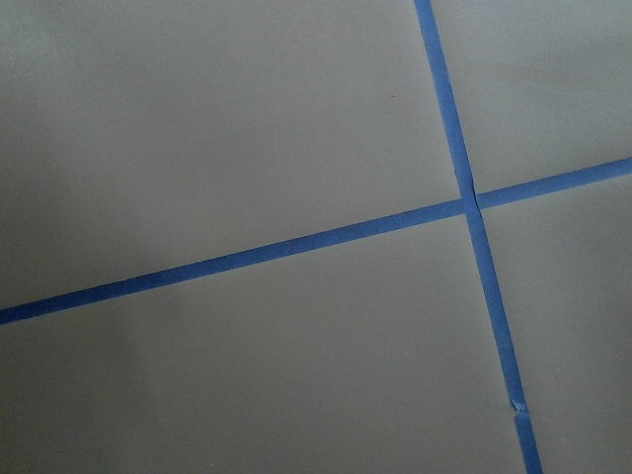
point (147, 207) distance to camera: 30.5 cm
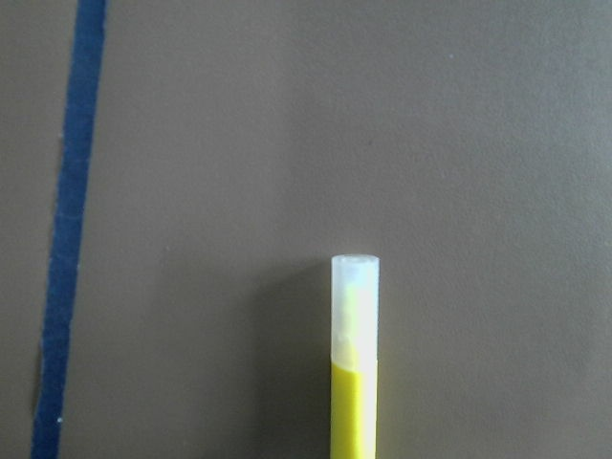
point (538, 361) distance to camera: 15.7 cm
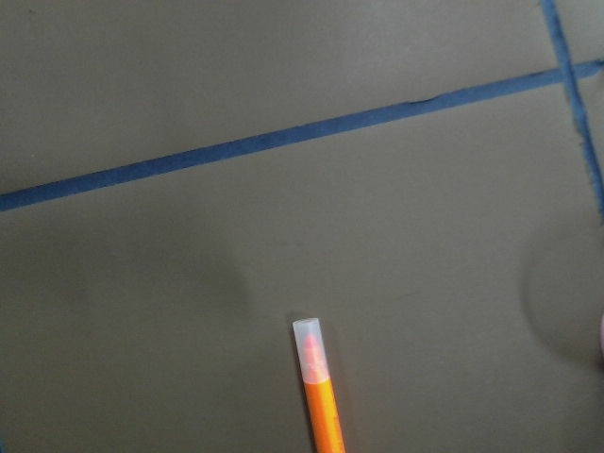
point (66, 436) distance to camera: 26.0 cm
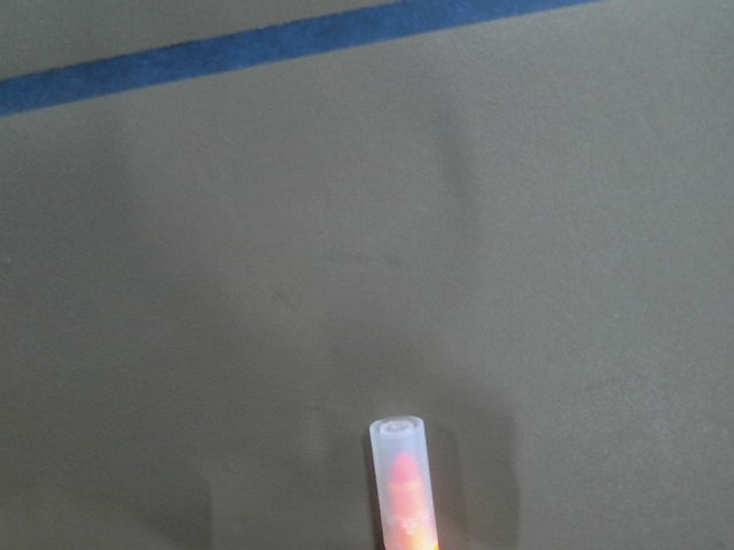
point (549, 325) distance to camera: 15.8 cm
